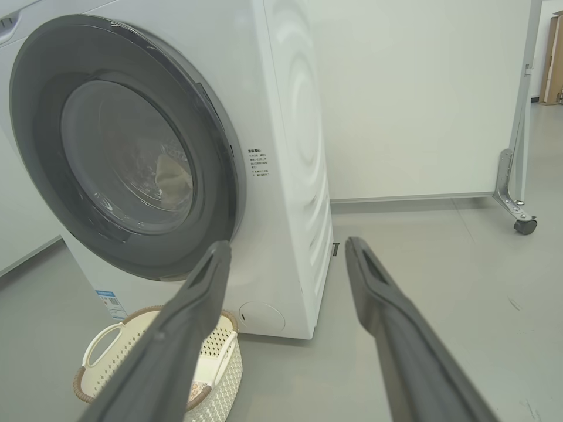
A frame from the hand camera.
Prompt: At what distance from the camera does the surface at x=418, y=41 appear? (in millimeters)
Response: 878mm

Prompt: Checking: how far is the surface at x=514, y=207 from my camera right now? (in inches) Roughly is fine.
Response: 37in

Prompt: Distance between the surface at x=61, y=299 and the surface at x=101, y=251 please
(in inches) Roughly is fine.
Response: 24in

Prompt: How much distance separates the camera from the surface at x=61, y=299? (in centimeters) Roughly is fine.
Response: 105cm

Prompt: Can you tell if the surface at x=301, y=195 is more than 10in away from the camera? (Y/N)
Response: Y

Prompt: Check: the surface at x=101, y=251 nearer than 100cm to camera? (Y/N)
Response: Y

